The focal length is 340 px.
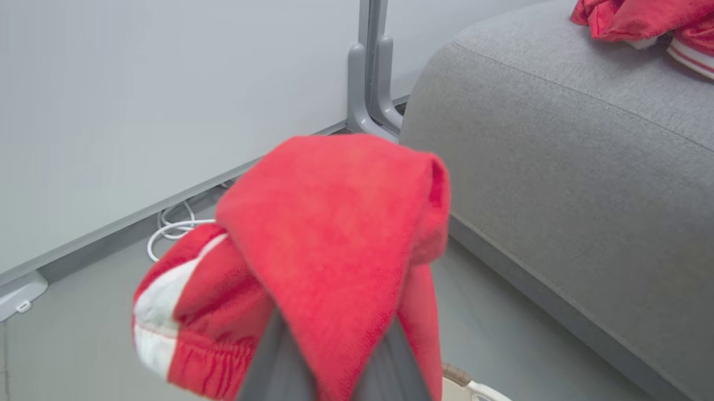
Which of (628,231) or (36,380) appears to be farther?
(36,380)

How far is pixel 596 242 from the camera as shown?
36.1cm

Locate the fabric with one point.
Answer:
(327, 257)

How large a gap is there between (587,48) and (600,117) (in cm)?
9.6

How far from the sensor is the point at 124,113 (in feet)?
1.549

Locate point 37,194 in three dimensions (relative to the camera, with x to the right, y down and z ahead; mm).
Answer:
(-453, -8, 449)

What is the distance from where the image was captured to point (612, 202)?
1.108 feet

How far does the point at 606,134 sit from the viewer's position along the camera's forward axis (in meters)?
0.332

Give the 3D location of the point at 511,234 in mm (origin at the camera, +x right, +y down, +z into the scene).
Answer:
(199, 44, 448)

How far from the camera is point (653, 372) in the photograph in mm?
369

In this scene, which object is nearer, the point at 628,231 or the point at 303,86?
the point at 628,231

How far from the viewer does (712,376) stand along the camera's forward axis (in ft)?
1.029

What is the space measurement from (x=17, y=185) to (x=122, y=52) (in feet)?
0.766

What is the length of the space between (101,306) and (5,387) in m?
0.156

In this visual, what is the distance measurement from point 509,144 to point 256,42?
41.4 cm

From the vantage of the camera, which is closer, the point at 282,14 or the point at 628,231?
the point at 628,231

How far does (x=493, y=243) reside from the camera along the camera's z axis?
0.480m

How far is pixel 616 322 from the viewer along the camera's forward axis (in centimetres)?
37.6
